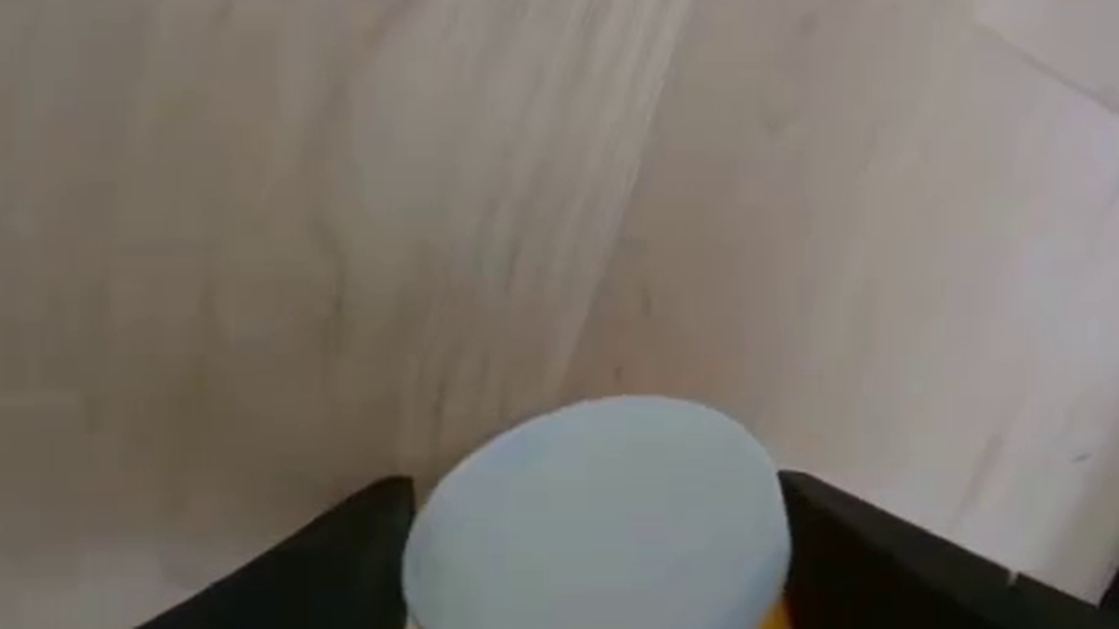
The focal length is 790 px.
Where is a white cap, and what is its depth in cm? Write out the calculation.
Pixel: (598, 549)
Opposite edges: (420, 624), (783, 503)
Apparent size = √((783 - 420)² + (624 - 503)²) = 383 px
Real size ≈ 4.0 cm
Depth = focal length · real size / apparent size = 790 · 4.0 / 383 = 8.3 cm
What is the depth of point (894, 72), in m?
0.115
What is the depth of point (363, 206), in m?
0.092
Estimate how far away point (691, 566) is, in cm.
7.8
